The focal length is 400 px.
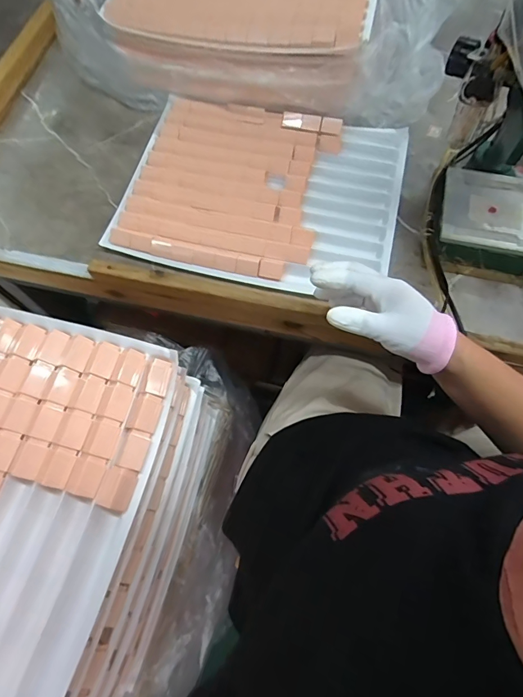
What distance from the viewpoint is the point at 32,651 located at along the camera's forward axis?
0.339 m

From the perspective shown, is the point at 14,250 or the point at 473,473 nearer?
the point at 473,473

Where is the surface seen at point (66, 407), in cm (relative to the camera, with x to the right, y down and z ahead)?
(-19.6, 5.9, 39.8)

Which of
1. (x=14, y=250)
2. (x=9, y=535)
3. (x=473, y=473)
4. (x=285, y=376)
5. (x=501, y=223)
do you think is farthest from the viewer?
(x=285, y=376)

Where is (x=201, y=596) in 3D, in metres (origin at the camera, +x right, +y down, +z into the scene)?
(-0.091, 0.373, 0.596)

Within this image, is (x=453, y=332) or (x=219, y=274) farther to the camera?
(x=219, y=274)

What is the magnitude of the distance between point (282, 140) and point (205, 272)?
246 mm

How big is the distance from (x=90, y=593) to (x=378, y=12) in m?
0.819

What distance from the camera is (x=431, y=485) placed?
0.261 meters

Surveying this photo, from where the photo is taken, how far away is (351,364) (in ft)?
1.934

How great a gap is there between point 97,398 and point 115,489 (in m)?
0.091

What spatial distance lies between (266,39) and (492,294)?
1.525 ft

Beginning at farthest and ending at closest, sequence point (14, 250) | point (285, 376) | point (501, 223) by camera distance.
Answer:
1. point (285, 376)
2. point (14, 250)
3. point (501, 223)

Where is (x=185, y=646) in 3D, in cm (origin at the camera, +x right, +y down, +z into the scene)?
(-11.0, 43.2, 57.3)

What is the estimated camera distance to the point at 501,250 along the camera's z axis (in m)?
0.506

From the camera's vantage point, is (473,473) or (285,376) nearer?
(473,473)

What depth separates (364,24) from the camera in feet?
1.787

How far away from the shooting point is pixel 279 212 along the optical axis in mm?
558

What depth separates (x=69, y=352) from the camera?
0.419 m

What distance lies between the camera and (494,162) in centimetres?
56.2

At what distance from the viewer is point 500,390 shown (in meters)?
0.372

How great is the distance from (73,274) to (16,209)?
5.75 inches

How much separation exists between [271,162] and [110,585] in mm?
569
